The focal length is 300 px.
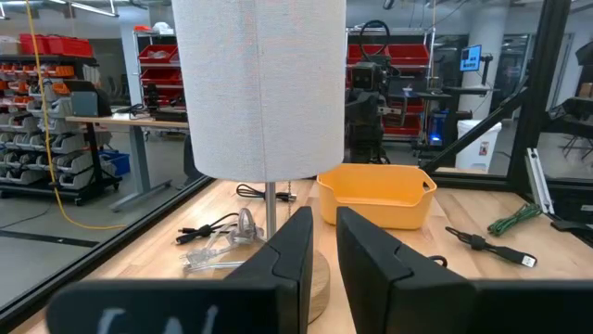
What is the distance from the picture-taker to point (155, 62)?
356.9cm

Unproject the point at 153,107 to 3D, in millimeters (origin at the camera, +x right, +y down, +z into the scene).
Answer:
(-1158, -499, 2370)

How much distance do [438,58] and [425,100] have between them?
26.10 inches

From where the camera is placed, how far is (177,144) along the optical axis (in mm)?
4409

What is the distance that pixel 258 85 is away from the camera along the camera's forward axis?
0.757 feet

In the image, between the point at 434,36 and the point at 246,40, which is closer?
the point at 246,40

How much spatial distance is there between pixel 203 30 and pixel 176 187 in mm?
3120

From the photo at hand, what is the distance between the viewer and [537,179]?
0.63m

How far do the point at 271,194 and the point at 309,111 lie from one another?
0.12 meters

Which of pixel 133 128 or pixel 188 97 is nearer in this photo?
pixel 188 97

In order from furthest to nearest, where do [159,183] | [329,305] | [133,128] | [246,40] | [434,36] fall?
[434,36] > [159,183] > [133,128] > [329,305] > [246,40]

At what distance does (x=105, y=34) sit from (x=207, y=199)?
5.29m

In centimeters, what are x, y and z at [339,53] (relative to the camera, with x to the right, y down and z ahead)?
(3.5, -10.0, 25.6)

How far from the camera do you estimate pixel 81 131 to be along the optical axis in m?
2.83

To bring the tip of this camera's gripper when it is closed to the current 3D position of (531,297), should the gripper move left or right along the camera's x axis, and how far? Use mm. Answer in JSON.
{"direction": "right", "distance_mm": 18}

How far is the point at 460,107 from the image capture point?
3.99 m

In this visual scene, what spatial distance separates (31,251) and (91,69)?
165.4 cm

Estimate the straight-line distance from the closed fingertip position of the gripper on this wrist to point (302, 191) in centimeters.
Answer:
60.4

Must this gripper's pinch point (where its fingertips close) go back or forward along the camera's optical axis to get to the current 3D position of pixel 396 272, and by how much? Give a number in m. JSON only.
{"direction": "back", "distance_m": 0.048}

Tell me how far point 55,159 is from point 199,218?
3000mm

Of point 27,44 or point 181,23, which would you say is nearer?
point 181,23

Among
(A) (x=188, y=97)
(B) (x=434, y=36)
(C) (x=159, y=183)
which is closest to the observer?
(A) (x=188, y=97)

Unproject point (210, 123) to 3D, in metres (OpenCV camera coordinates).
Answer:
(-0.076, -0.040, 0.257)

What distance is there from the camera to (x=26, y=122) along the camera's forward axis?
2736 mm

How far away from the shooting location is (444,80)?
442.8 cm

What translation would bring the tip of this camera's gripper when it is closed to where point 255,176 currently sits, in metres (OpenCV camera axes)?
(-0.047, -0.013, 0.147)

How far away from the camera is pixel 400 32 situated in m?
4.42
